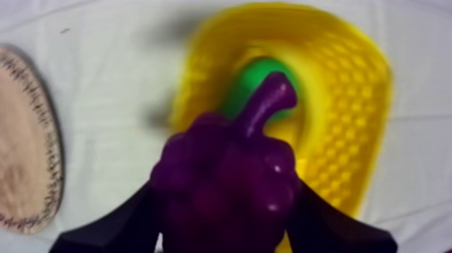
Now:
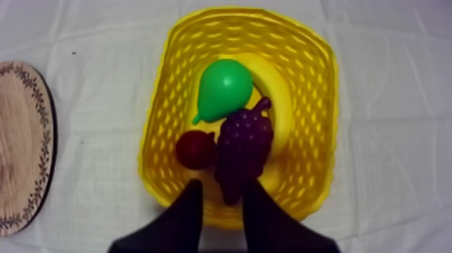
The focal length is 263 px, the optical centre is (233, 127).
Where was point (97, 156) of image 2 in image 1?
[110, 155]
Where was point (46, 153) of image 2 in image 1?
[52, 156]
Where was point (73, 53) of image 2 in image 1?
[65, 31]
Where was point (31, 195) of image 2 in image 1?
[47, 199]
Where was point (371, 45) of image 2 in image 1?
[419, 26]
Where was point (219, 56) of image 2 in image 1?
[248, 43]
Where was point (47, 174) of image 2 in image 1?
[58, 179]
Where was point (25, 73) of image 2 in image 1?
[12, 61]
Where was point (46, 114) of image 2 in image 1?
[44, 111]
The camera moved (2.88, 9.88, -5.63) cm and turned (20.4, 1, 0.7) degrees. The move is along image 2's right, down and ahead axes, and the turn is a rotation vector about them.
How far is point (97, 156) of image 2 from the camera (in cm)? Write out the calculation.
Same point in image 1: (110, 155)
Lens distortion: too large to triangulate
Depth ~ 32.0 cm
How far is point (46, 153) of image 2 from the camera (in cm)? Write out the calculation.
Same point in image 1: (52, 156)
Lens distortion: too large to triangulate
Depth ~ 30.3 cm
